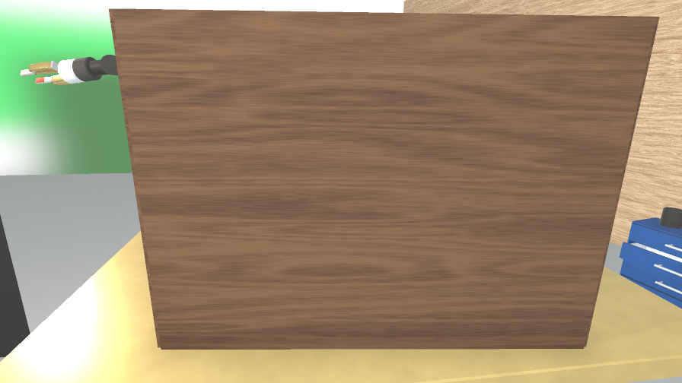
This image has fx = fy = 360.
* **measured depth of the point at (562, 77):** 33cm.
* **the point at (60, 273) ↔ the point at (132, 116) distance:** 260cm.
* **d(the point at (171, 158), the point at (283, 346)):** 23cm.
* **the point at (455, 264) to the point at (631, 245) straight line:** 202cm.
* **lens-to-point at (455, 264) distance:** 38cm.
